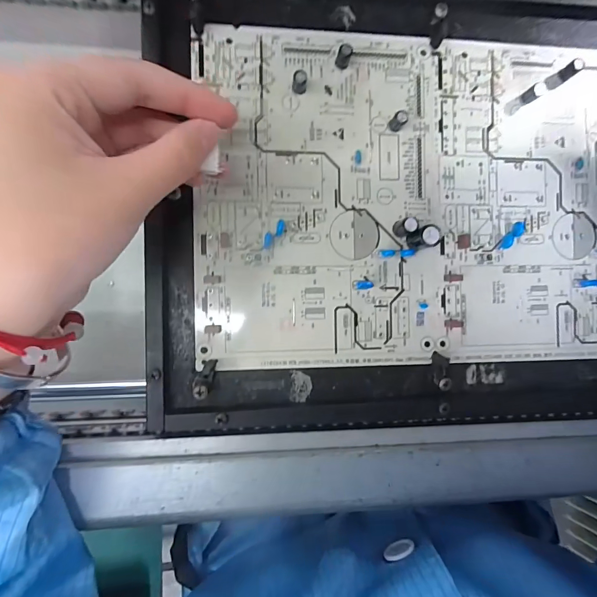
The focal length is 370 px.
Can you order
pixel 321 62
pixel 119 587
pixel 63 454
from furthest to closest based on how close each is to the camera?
pixel 119 587 > pixel 321 62 > pixel 63 454

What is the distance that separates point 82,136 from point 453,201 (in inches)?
7.76

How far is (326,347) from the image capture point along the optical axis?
0.712 feet

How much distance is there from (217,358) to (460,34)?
248mm

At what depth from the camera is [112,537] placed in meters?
0.347

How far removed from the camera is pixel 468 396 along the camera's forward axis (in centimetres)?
22.5

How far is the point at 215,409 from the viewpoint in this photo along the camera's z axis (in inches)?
8.30

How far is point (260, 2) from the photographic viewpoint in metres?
0.215

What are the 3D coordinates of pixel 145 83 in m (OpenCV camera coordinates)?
(-0.057, -0.080, 0.136)

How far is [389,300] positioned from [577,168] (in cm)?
15.0

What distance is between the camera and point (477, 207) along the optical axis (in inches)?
9.00

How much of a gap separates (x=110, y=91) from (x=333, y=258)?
0.439ft

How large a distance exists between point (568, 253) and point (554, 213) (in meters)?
0.027

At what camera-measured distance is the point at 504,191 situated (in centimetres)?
23.0

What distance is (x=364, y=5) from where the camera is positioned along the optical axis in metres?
0.224

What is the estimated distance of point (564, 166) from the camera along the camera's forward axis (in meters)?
0.233

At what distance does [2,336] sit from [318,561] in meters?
0.211

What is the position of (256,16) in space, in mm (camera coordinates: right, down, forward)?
(-24, -165, 214)

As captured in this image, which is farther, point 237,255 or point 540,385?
point 540,385

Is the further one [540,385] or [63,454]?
[540,385]

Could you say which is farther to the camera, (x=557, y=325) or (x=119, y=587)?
(x=119, y=587)

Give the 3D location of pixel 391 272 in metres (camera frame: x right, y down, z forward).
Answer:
(0.056, -0.016, 0.222)

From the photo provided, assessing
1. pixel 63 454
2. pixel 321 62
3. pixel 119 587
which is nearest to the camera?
pixel 63 454
